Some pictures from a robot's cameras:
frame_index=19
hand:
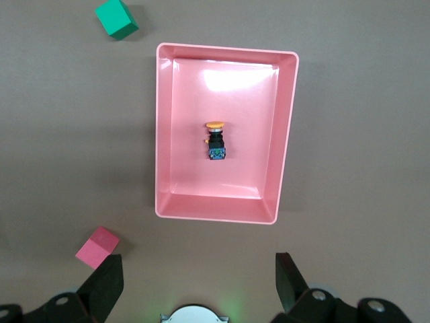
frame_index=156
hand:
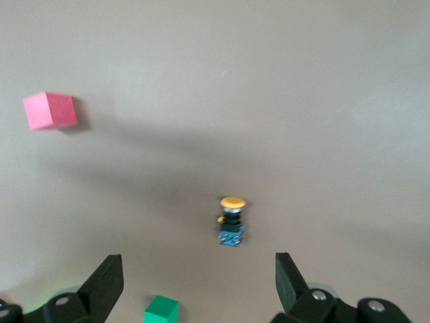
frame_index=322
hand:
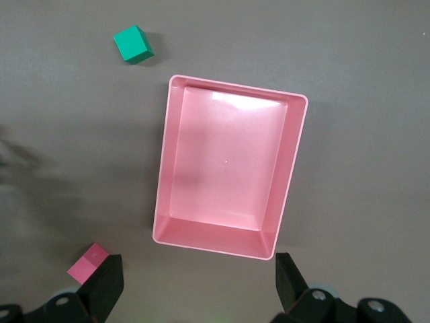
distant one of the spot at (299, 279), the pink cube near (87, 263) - The pink cube near (87, 263).
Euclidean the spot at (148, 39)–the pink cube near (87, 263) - 50.5 cm.
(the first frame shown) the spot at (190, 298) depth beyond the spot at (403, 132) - 12.4 cm.
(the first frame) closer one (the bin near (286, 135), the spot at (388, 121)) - The bin near (286, 135).
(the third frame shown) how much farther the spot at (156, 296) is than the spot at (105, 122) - 9.1 cm.
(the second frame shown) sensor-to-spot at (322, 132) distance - 39.7 cm.
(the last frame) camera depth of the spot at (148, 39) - 52.8 cm.
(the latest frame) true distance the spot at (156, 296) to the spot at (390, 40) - 78.0 cm.
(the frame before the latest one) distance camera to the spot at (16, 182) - 61.2 cm.
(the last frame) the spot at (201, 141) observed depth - 56.8 cm.
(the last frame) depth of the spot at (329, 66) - 52.5 cm.
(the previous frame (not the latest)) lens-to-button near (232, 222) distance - 43.1 cm.
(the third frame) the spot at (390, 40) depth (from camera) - 51.0 cm.
